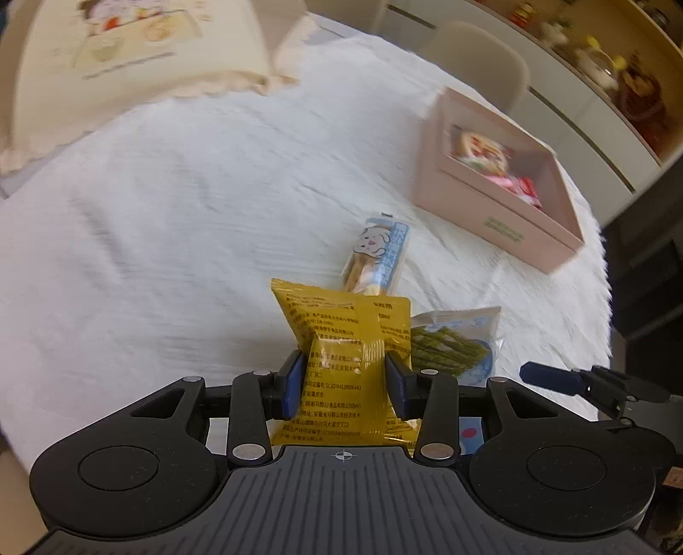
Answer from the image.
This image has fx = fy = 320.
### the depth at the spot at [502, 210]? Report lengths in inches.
11 inches

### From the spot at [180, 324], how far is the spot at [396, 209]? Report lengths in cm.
22 centimeters

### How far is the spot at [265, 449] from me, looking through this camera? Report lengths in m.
0.06 meters

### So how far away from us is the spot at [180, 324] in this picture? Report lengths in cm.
20 centimeters

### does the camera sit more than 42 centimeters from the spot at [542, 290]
no

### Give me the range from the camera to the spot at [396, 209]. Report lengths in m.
0.30 meters

